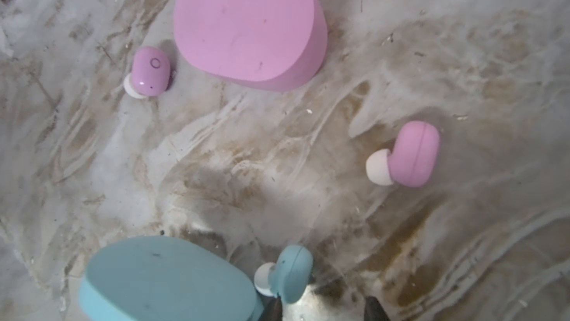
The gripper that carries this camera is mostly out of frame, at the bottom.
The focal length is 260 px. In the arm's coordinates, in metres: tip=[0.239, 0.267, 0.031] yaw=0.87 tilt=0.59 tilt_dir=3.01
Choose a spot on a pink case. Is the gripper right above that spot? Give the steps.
Pink case: at (246, 20)
Going straight down, the gripper lands at: (332, 292)
Error right in the picture ≈ -0.021 m
Error up in the picture ≈ 0.096 m
Picture right, in the arm's axes = (cos(yaw), sin(yaw)) = (cos(0.87), sin(0.87)) = (0.645, 0.764)
Picture up, in the arm's axes = (-sin(yaw), cos(yaw)) = (-0.764, 0.645)
Move = error right × picture right + error up × picture up = -0.021 × (0.645, 0.764) + 0.096 × (-0.764, 0.645) = (-0.087, 0.046) m
Target = tip + move = (0.239, 0.267) + (-0.087, 0.046) = (0.152, 0.313) m
Distance to move = √((-0.087)² + 0.046²) = 0.098 m
Lined up (within 0.02 m)? 0.098 ≥ 0.02, so no
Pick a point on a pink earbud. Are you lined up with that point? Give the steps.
Pink earbud: at (149, 71)
Going straight down, the gripper lands at: (332, 292)
Error right in the picture ≈ -0.082 m
Error up in the picture ≈ 0.090 m
Picture right, in the arm's axes = (cos(yaw), sin(yaw)) = (cos(0.87), sin(0.87)) = (0.645, 0.764)
Picture up, in the arm's axes = (-sin(yaw), cos(yaw)) = (-0.764, 0.645)
Move = error right × picture right + error up × picture up = -0.082 × (0.645, 0.764) + 0.090 × (-0.764, 0.645) = (-0.122, -0.005) m
Target = tip + move = (0.239, 0.267) + (-0.122, -0.005) = (0.117, 0.262) m
Distance to move = √((-0.122)² + (-0.005)²) = 0.122 m
Lined up (within 0.02 m)? 0.122 ≥ 0.02, so no
